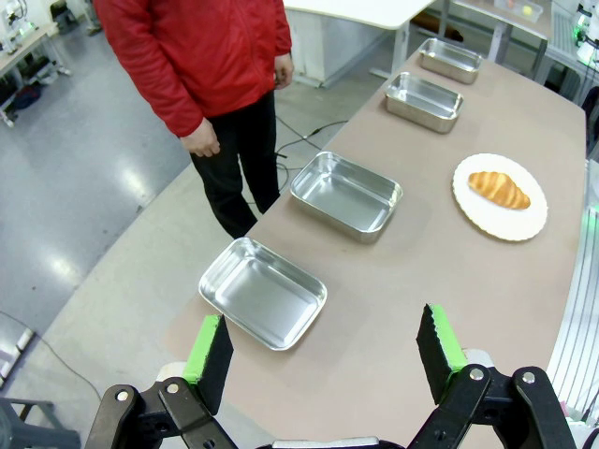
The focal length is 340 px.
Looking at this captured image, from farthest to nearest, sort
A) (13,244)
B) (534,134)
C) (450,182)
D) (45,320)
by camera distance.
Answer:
(13,244)
(45,320)
(534,134)
(450,182)

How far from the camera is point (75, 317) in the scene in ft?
4.996

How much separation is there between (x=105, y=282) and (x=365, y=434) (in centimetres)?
166.1

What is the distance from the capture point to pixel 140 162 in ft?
6.798

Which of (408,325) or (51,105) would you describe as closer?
(408,325)

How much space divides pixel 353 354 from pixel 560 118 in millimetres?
899

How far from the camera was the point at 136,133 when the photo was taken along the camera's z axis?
7.374ft

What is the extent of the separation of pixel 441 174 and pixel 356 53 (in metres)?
2.146

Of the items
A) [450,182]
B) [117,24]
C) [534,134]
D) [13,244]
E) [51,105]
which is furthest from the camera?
[51,105]

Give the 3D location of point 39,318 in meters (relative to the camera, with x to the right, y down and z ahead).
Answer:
(-1.517, 0.519, 1.520)

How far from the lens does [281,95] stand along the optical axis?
89.89 inches

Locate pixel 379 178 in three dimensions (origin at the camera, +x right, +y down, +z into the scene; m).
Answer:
(0.147, -0.095, 0.610)

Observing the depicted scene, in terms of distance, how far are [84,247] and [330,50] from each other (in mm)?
2050

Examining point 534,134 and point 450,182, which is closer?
point 450,182

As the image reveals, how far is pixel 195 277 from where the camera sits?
5.267ft

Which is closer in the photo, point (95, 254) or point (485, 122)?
point (485, 122)

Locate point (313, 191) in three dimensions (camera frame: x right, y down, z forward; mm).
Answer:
(25, -74, 649)

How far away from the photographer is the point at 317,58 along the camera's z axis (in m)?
2.140

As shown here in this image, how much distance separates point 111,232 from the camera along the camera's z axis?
1794 mm

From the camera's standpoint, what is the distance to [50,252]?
5.769 feet

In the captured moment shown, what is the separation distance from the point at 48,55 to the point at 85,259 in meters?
3.407

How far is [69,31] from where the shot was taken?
4.150m

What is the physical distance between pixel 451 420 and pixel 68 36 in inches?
251.73
